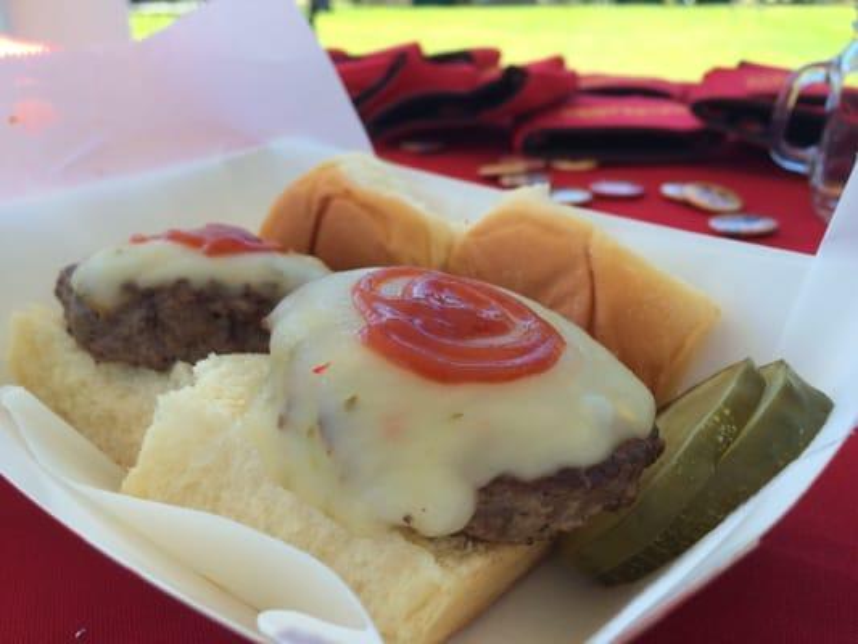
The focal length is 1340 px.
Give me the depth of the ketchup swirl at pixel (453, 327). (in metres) Around 0.243 metres.
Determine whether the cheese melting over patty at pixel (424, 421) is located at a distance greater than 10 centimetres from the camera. Yes.
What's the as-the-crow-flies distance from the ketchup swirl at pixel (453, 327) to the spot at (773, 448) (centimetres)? That's roughly 6.0 centimetres.
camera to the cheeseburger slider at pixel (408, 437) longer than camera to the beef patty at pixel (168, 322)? No.
